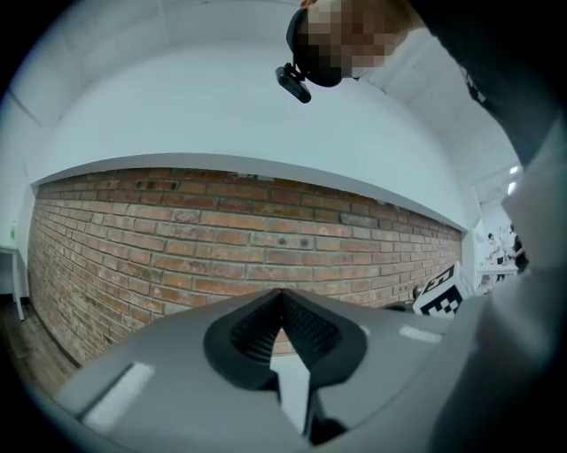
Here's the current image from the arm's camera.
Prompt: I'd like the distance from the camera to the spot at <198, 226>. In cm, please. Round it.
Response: 41 cm

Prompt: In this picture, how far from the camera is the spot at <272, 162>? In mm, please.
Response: 369 mm

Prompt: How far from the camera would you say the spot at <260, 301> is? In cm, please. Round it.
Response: 8 cm

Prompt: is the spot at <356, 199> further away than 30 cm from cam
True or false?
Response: true

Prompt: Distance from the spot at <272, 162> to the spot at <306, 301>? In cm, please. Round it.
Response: 38 cm

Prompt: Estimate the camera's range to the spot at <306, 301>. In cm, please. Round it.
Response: 8 cm

